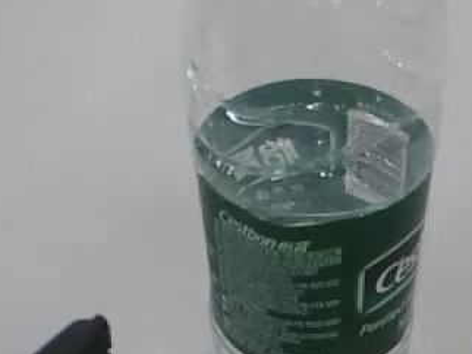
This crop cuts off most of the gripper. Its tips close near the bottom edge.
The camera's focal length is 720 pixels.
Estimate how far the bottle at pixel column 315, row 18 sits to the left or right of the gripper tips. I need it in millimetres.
19mm to the right.
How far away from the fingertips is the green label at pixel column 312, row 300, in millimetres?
~46mm.
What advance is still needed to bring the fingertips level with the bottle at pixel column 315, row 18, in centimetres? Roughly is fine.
~30cm.
